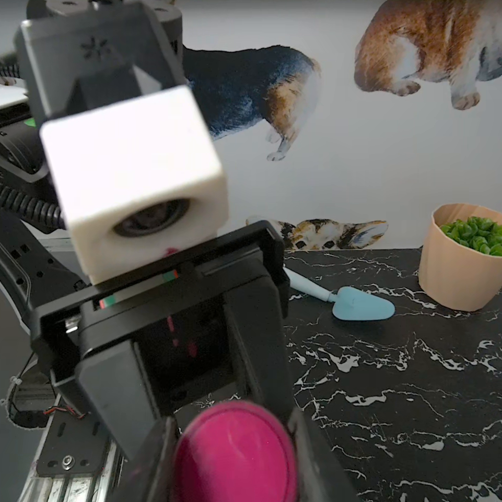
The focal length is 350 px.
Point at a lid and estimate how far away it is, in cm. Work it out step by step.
Location: (236, 466)
Opposite edges: (174, 473), (296, 473)
Apparent span = 296 - 174 = 122 px
Physical span: about 2.7 cm
Distance = focal length * physical span / apparent span = 350 * 2.7 / 122 = 7.7 cm
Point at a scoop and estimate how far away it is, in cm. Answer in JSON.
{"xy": [358, 307], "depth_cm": 54.4}
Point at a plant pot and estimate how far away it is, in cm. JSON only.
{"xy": [462, 277], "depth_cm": 51.1}
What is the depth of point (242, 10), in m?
0.494
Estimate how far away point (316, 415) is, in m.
0.432
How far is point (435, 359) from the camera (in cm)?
49.2
